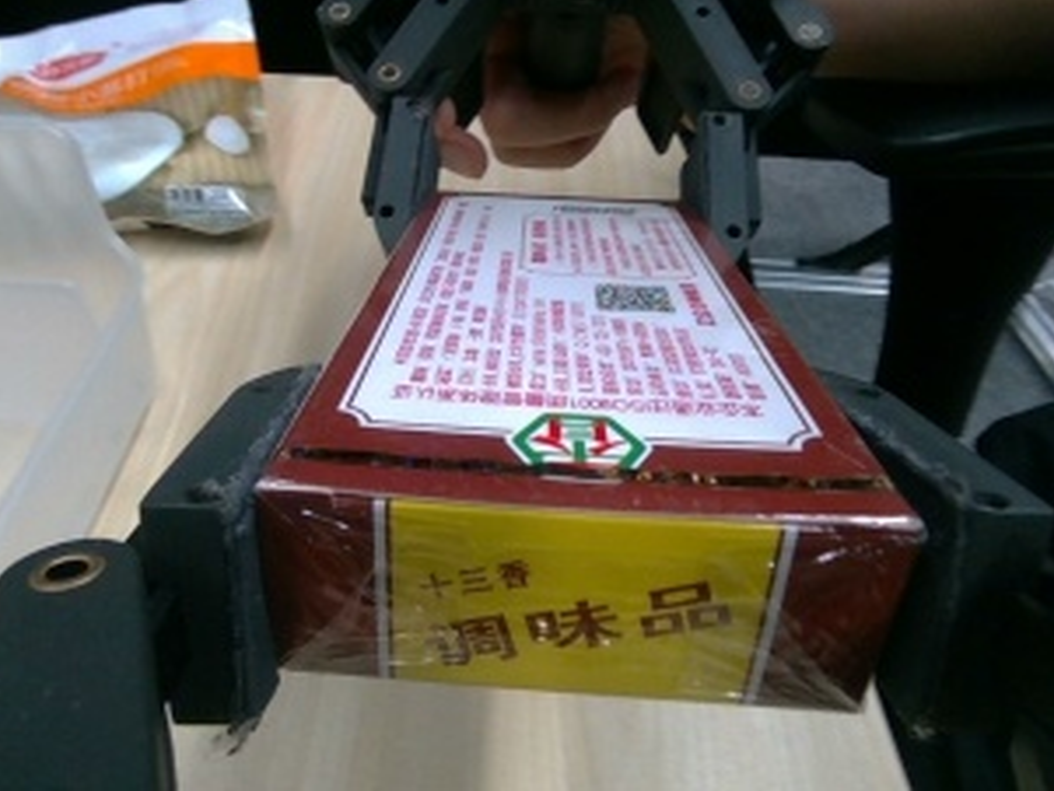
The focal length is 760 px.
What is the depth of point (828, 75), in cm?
35.5
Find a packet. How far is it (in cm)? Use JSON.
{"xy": [138, 75], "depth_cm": 40.6}
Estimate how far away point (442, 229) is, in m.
0.156
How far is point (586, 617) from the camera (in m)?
0.071
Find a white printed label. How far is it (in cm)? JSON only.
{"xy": [562, 309], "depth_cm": 10.5}
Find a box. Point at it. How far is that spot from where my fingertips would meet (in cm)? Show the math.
Where the fingertips would meet: at (551, 422), depth ≈ 11.4 cm
Box: at (583, 505), depth ≈ 6.7 cm
Forward = object depth - fingertip depth = 6.7 - 11.4 = -4.7 cm
Right of the fingertips ≈ -0.1 cm
Down from the fingertips ≈ 0.4 cm
Straight-line distance = sqrt(forward^2 + right^2 + down^2) = sqrt((-4.7)^2 + (-0.1)^2 + 0.4^2) = 4.7 cm
